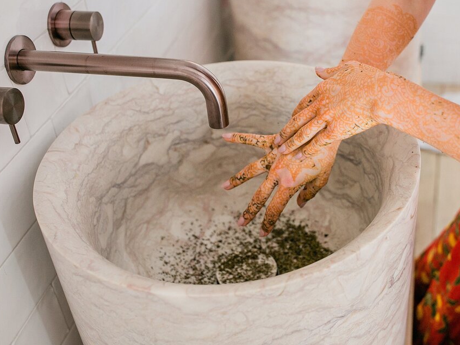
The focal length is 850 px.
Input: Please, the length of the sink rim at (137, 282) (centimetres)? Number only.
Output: 41.9
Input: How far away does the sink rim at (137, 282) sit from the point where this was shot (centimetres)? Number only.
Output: 90.1
